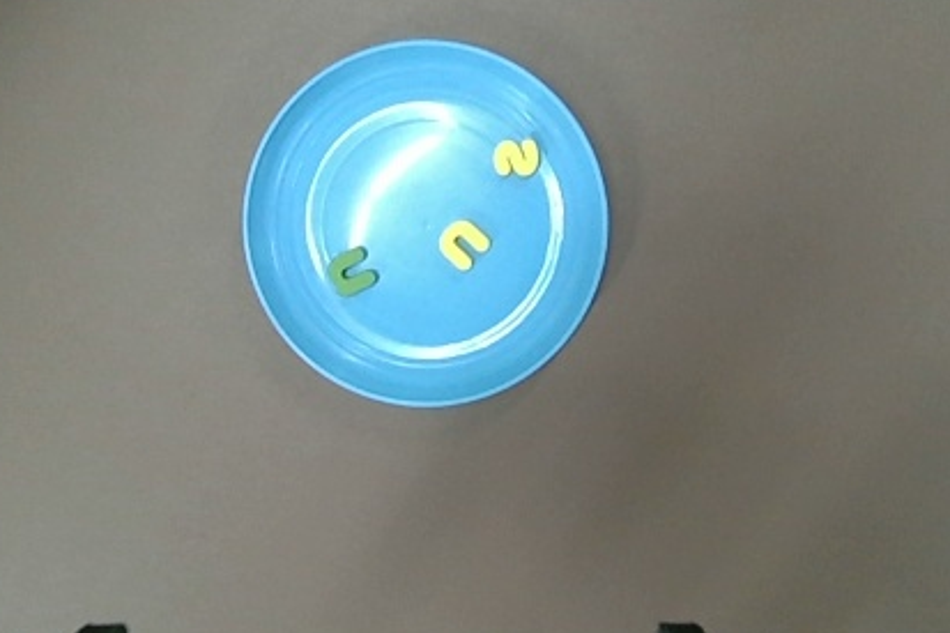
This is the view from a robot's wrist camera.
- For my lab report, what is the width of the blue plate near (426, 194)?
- 19.8 cm
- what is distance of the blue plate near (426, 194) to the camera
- 49.9 cm
